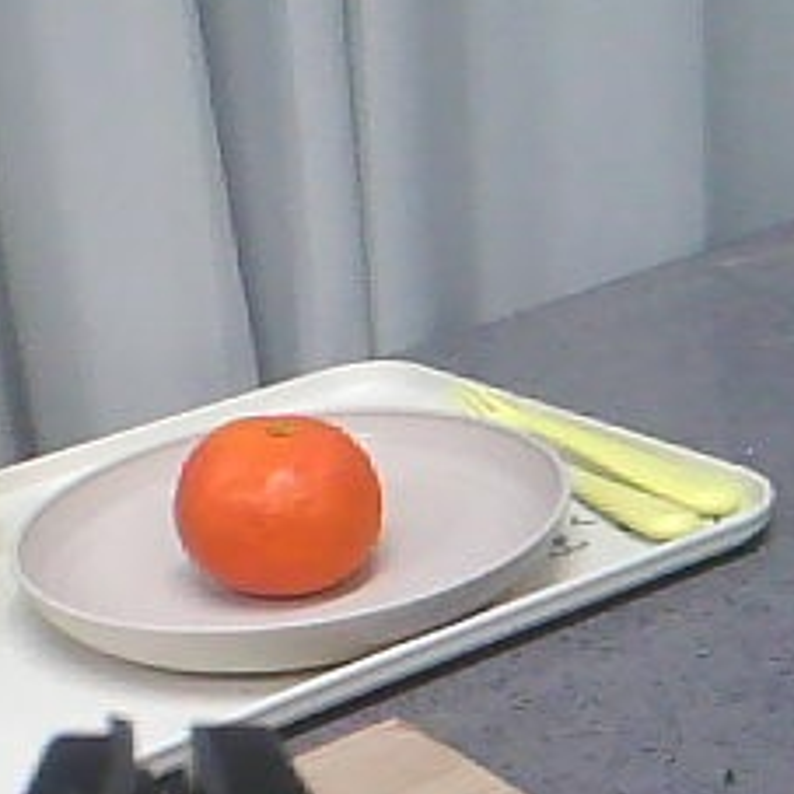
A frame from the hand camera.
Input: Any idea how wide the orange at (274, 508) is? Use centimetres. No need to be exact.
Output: around 7 centimetres
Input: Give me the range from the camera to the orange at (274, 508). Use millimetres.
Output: around 559 millimetres
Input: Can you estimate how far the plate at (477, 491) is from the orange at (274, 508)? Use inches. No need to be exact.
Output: around 4 inches
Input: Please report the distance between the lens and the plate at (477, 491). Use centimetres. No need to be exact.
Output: around 63 centimetres
